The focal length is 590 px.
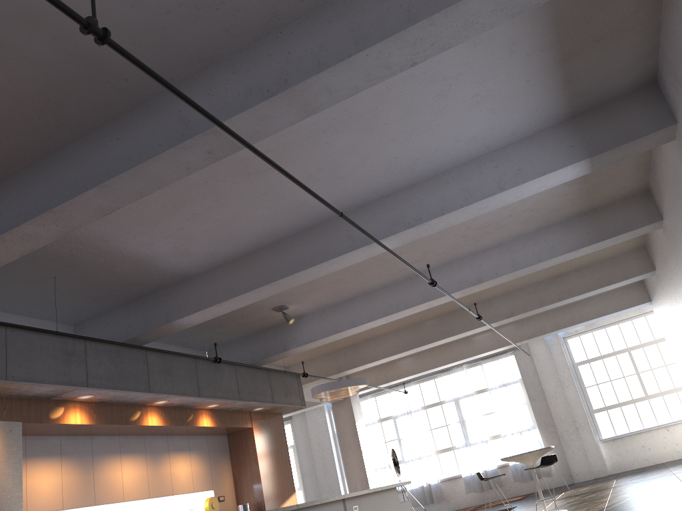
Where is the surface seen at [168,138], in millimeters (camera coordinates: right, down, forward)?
(-1444, -949, 4315)

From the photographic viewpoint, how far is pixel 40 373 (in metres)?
6.31

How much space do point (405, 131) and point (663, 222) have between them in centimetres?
471

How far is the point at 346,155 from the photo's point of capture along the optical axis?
583 centimetres

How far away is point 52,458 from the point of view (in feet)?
23.8

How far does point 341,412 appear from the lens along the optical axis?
51.1 ft

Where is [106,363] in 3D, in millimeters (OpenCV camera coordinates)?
(-3162, 1163, 7195)

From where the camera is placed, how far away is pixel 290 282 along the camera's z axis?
7247mm

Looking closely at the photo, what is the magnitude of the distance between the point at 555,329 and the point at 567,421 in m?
3.35

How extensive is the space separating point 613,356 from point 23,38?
1581 cm

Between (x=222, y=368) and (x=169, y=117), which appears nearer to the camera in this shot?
(x=169, y=117)

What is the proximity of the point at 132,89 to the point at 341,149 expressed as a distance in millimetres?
2027

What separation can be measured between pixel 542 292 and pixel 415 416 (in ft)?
24.6

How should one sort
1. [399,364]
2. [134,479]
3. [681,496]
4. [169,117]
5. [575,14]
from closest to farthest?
[169,117]
[575,14]
[681,496]
[134,479]
[399,364]

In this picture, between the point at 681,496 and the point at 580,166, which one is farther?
the point at 681,496

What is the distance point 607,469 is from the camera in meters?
15.4

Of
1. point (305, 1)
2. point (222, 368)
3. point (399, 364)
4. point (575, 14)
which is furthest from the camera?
point (399, 364)

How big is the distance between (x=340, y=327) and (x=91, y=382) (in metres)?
4.10

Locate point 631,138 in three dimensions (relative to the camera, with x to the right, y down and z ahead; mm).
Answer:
(2630, -1286, 5843)

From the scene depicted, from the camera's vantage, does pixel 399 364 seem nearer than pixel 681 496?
No

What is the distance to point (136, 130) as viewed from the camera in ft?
14.7

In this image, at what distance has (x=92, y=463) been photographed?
7768 millimetres

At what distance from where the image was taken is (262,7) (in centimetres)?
393
